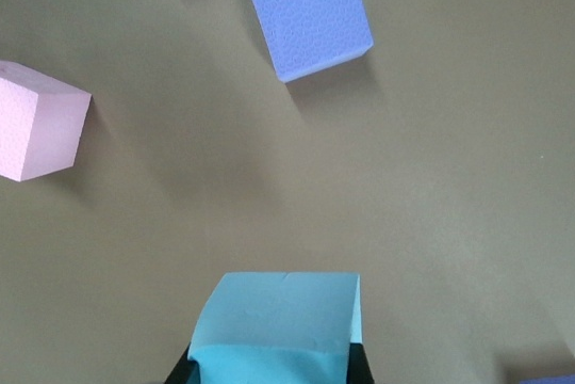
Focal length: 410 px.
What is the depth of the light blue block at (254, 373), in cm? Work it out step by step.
Physical size ≈ 4.8 cm
Opposite edges: (200, 373), (346, 373)
Size in pixels = 346 − 200 = 146 px
Depth = focal length × physical size / size in pixels = 410 × 4.8 / 146 = 13.5 cm
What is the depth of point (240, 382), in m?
0.134
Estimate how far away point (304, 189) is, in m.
0.326
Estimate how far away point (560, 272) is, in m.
0.341
